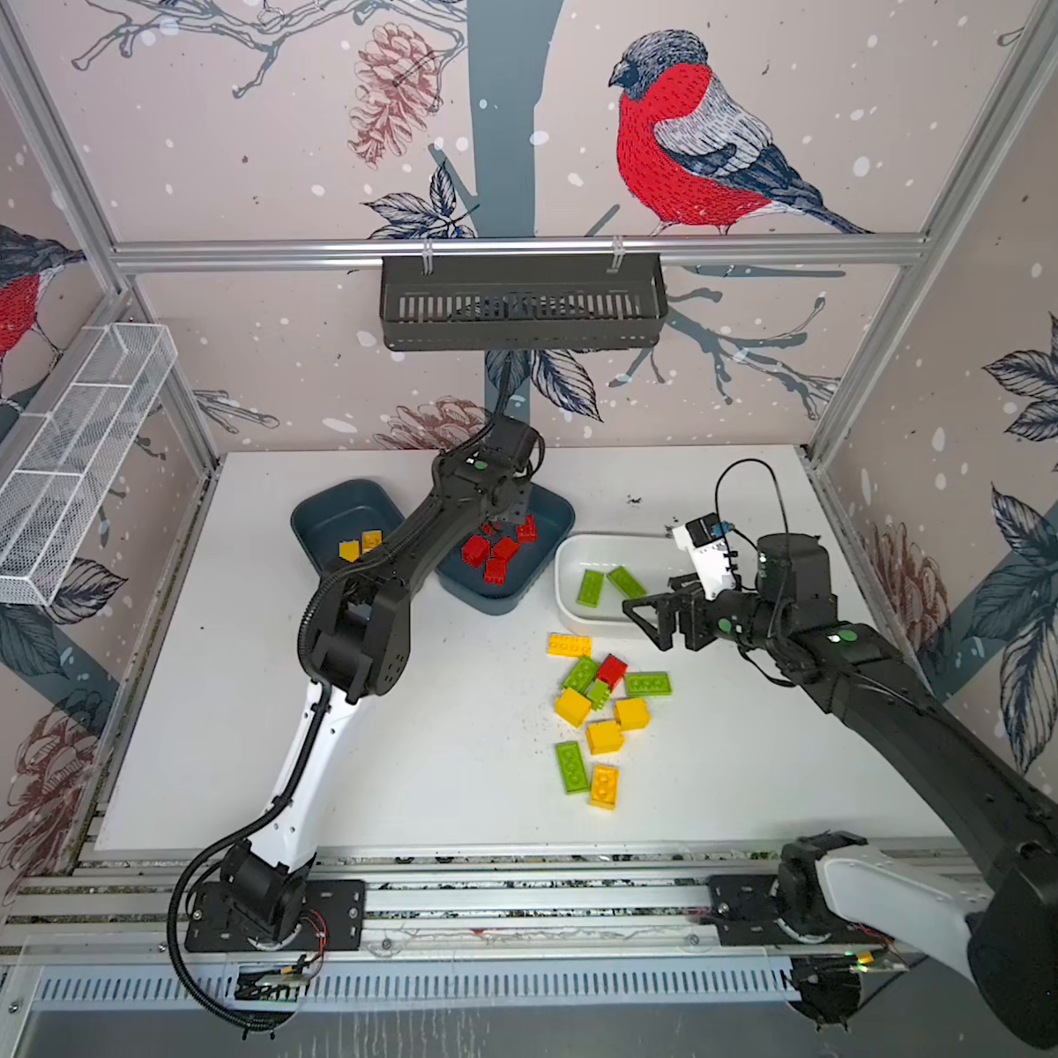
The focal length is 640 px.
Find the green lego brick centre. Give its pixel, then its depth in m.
(580, 677), 0.941 m
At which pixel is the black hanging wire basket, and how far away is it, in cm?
(616, 299), 97.4 cm
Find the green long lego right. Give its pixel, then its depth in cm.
(640, 685), 93.5 cm
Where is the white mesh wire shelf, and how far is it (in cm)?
(61, 480), 78.8 cm
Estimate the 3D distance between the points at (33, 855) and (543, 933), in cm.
63.2
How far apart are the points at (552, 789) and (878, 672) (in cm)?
44.4
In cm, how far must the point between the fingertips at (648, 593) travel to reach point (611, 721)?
19.7
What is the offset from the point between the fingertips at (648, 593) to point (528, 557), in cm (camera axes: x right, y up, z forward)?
-13.8, 3.1, 21.0
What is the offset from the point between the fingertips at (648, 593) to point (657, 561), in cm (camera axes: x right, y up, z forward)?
7.9, 2.2, 24.5
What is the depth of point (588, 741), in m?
0.875
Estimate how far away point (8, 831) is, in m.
0.755
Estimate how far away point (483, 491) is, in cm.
75.2
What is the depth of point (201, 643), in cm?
100.2
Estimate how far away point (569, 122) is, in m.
0.873
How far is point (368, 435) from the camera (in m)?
1.269
